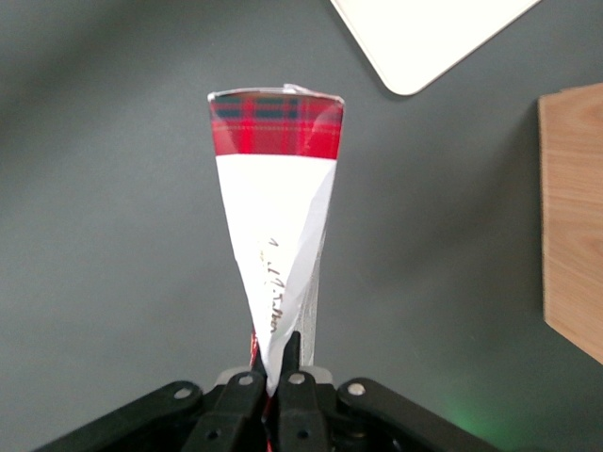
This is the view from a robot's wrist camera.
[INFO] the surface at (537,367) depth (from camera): 61.4 cm
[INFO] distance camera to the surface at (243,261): 12.7 cm
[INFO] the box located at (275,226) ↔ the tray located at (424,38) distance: 46.5 cm
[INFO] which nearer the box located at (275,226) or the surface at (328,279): the box located at (275,226)
